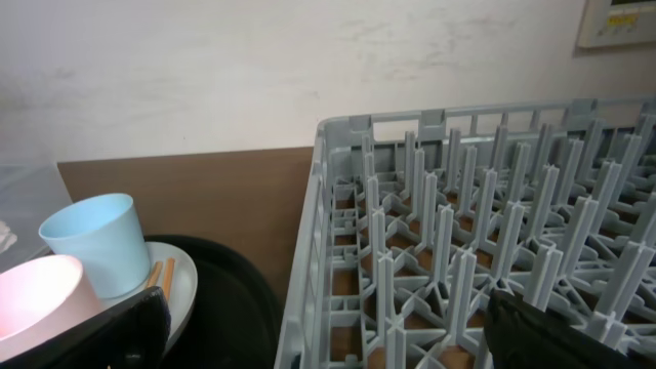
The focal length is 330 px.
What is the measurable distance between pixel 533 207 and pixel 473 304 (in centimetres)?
12.6

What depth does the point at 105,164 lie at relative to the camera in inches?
26.11

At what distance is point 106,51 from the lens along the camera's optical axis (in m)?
0.575

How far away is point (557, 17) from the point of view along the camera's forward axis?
515mm

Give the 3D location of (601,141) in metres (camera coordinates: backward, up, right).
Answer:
(-0.430, 0.054, 0.361)

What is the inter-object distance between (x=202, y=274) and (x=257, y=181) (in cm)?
21.0

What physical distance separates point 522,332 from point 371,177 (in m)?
0.256

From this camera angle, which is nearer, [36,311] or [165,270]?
[36,311]

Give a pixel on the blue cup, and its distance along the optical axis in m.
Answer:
[97,246], 0.286 m

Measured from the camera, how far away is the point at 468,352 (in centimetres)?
23.9

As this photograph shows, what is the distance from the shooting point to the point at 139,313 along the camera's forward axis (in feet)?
0.266

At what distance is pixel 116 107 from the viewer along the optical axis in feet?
2.048

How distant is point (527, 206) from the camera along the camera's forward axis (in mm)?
374

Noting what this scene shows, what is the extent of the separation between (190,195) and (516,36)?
1.893 ft

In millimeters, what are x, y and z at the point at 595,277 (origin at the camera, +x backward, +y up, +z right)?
(-281, -80, 230)

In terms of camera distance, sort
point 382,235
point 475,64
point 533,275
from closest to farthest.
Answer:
point 533,275
point 382,235
point 475,64

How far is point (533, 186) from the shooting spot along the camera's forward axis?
40.3 cm

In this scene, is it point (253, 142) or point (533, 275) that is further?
point (253, 142)
